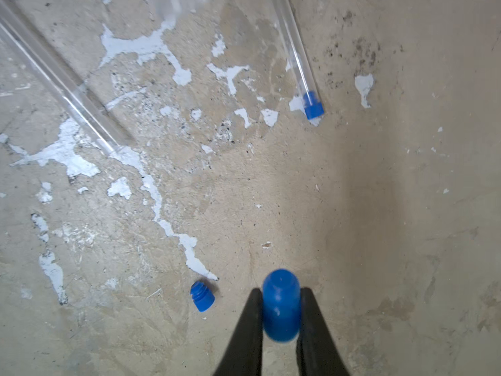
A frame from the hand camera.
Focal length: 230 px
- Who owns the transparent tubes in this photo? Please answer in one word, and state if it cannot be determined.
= Indeterminable
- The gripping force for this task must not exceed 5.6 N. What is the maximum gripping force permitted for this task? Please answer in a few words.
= 5.6 N
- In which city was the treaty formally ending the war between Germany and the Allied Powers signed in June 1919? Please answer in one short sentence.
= The treaty was signed in Versailles, France.
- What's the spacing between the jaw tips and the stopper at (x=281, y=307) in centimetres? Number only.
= 1.7
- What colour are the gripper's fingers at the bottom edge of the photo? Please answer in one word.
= Black
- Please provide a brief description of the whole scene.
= The photo shows a worn, brownish surface with irregular pale patches, viewed from above. Transparent tubes lie towards the top, one of them with a blue end, and a small loose blue piece rests lower on the surface. Dark gripper fingers enter from the bottom edge, with a rounded blue object between them.
